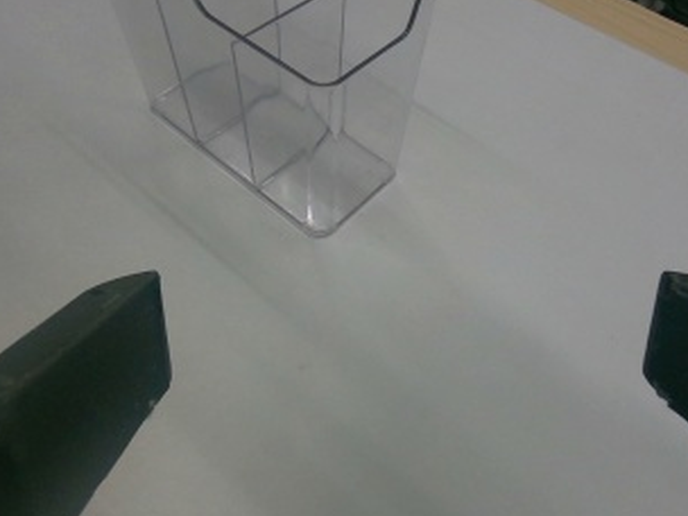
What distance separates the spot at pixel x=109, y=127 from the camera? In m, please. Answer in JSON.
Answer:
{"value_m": 0.252}
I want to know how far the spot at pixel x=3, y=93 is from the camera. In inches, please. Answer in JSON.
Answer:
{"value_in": 10.2}
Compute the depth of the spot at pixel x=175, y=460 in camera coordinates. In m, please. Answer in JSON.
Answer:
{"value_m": 0.172}
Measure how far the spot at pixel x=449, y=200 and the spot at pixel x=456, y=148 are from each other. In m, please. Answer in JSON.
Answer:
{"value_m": 0.036}
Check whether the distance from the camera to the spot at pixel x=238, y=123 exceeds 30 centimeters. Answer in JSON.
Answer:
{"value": false}
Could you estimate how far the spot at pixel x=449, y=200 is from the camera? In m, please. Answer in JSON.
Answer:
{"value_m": 0.239}
